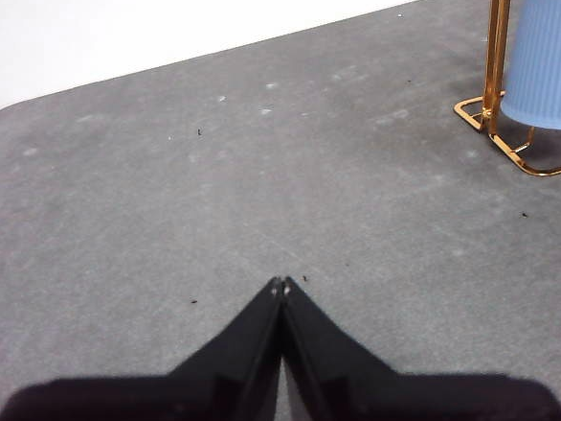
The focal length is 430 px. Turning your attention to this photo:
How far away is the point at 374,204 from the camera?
31.5 cm

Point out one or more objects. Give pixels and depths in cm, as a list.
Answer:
- blue cup (549, 54): 25.5 cm

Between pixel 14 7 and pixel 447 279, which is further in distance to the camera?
pixel 14 7

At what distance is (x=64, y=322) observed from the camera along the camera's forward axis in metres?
0.287

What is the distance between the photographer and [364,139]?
1.270 feet

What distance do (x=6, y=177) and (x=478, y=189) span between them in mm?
466

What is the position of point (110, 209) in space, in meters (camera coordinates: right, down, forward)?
(-0.148, -0.001, 0.380)

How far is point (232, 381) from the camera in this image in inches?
2.66

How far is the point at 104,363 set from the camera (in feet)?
0.836

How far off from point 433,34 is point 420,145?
0.263 meters

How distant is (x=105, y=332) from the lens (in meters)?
0.273

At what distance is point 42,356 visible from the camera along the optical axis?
10.57 inches

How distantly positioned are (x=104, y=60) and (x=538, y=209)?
24.22 inches

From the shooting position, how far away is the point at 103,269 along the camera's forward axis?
0.319 m

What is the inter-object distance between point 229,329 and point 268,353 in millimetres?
12

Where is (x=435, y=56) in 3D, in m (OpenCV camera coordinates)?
(0.177, -0.177, 0.497)

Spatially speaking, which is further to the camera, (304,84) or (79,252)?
(304,84)
